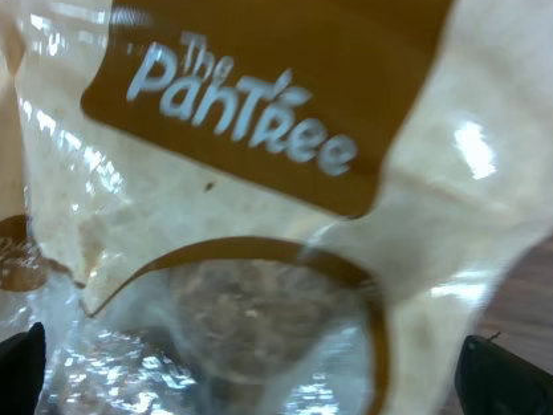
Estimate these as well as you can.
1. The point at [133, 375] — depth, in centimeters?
12.0cm
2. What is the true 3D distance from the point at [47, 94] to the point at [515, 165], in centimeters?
12.6cm
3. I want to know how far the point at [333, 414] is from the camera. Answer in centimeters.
12.1cm
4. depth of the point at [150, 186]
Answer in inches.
4.6in
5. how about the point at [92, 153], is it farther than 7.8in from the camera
no
